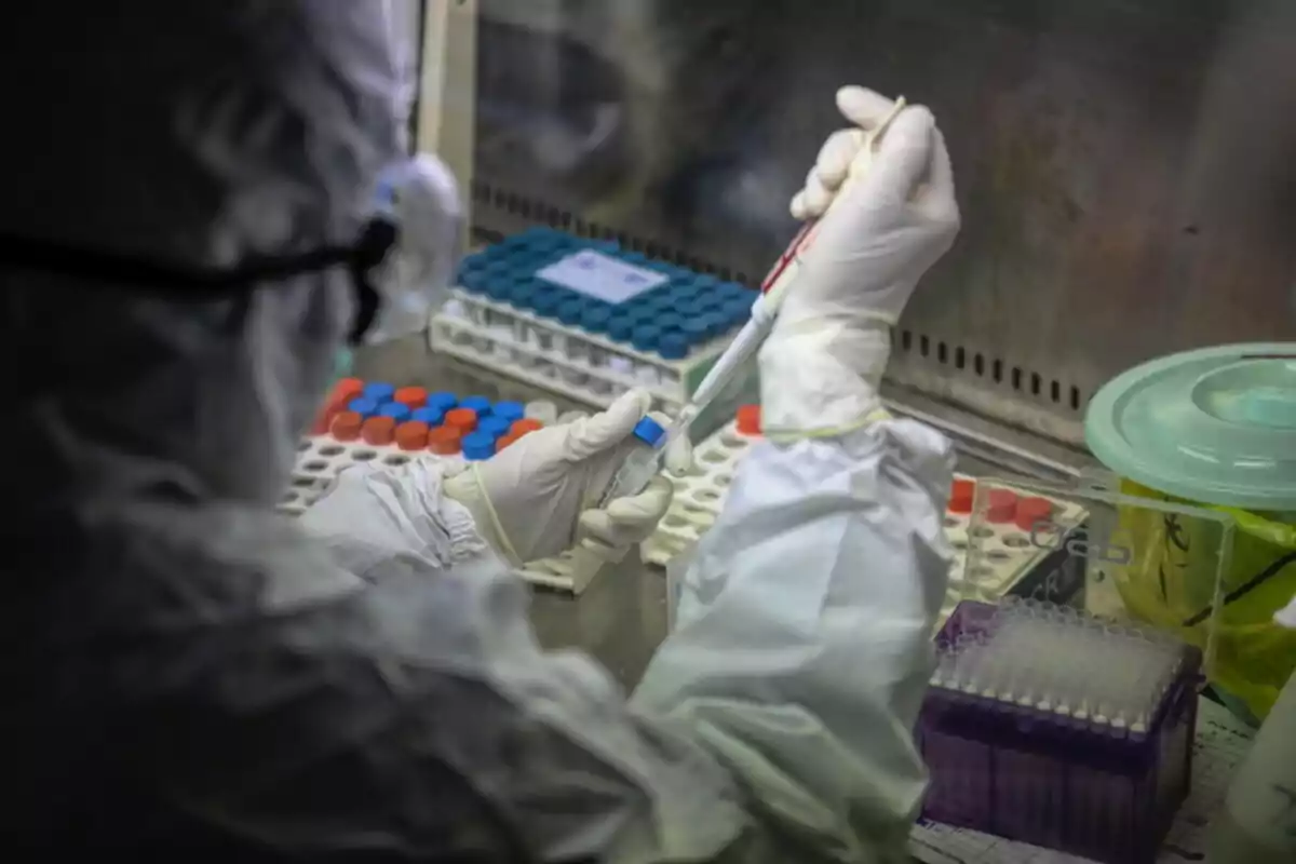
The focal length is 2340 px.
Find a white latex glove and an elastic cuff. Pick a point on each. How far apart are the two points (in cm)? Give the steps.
White latex glove: at (856, 266), depth ≈ 121.1 cm
Elastic cuff: at (480, 513), depth ≈ 125.3 cm
Gap across the image ≈ 23.6 cm
Depth gap = 125.3 - 121.1 = 4.2 cm
Total distance = sqrt(gap across the image^2 + depth gap^2) = sqrt(23.6^2 + 4.2^2) = 24.0 cm
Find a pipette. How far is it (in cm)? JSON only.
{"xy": [746, 337], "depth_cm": 127.8}
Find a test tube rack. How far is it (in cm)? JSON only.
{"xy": [964, 580], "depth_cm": 135.9}
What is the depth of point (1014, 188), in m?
1.495
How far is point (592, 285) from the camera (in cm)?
165.0
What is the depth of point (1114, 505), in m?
1.314
